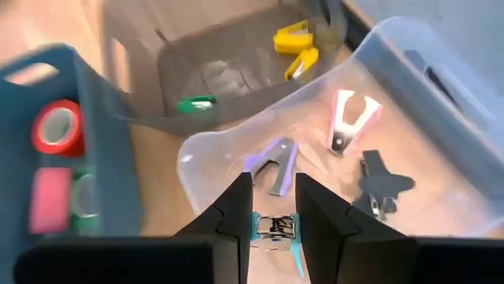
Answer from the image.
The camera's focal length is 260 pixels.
Sliding the yellow stapler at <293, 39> over to the blue bin at <111, 152> would move it in the image in this vertical direction: down.
Compared with the blue bin at <111, 152>, the yellow stapler sits to the right in the photo.
